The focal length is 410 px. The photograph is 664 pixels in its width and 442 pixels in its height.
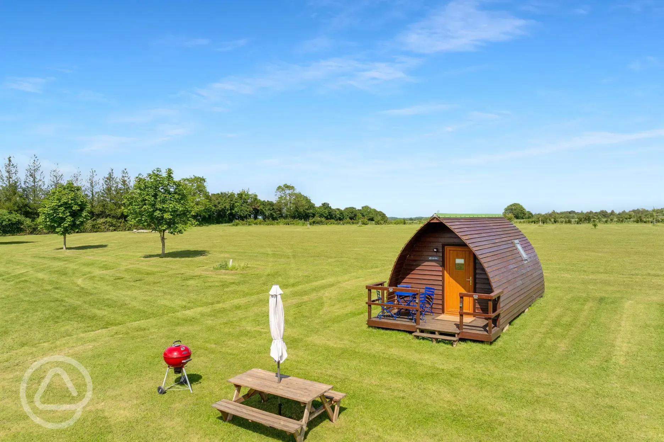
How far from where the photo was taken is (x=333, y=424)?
8227 mm

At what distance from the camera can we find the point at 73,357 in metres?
12.5

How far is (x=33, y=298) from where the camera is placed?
67.9 ft

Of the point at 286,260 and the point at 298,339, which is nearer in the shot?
the point at 298,339

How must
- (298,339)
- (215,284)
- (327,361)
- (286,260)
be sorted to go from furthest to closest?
(286,260), (215,284), (298,339), (327,361)

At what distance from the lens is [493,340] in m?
12.9

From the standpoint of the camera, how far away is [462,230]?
14312 millimetres

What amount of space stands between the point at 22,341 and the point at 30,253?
32.5 m

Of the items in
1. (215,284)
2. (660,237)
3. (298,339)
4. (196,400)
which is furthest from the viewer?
(660,237)

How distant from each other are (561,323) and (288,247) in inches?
1271

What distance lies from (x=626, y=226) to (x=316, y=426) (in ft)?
279

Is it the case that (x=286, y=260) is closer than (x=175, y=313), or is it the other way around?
(x=175, y=313)

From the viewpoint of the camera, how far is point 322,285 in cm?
2302

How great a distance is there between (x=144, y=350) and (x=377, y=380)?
7.58m

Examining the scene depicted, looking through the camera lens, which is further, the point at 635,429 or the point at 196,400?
the point at 196,400

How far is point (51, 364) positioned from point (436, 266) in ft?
42.3

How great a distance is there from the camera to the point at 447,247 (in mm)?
15180

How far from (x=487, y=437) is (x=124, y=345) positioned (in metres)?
11.4

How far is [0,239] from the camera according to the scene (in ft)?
195

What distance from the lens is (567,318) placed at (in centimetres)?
1573

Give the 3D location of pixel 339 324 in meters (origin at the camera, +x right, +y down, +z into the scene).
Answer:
(0.28, 3.95, 15.59)

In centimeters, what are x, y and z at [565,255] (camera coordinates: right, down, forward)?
(1983, 294, 3462)

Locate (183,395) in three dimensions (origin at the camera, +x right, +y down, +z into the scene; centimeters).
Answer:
(-351, 415, 968)
